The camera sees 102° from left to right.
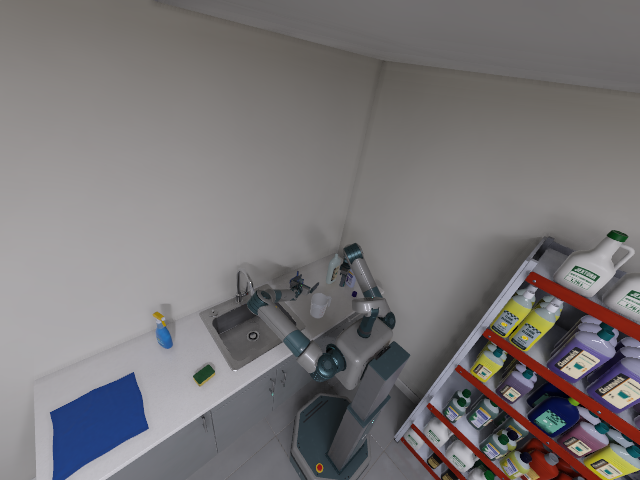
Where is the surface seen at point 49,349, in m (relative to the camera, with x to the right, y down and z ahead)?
(-1.311, 0.531, 1.258)

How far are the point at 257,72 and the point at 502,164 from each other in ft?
4.445

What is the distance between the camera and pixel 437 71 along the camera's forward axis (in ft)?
4.962

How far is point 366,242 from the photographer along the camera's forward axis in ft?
7.501

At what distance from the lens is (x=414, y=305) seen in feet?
6.843

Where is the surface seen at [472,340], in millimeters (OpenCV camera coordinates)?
(811, 535, 1381)

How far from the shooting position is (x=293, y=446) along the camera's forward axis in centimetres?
175.8

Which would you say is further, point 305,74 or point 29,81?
point 305,74

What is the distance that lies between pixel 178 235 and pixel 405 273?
1.616 m

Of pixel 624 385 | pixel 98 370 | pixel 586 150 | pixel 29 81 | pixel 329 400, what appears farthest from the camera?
pixel 329 400

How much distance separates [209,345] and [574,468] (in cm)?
188.9

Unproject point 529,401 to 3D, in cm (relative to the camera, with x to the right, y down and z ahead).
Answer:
(106.9, 82.4, 132.6)

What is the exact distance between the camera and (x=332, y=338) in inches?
81.78

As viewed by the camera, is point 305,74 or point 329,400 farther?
point 329,400

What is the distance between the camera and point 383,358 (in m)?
1.200

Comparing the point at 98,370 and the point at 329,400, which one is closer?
the point at 98,370

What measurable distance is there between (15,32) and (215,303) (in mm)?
1516

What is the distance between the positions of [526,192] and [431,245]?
0.629 m

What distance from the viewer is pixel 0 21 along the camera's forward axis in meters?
0.732

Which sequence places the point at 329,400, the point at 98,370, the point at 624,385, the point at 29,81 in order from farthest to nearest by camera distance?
the point at 329,400
the point at 98,370
the point at 624,385
the point at 29,81

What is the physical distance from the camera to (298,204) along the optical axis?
1893mm

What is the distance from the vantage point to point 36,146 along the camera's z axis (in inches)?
35.30

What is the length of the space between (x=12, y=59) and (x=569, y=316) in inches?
96.77
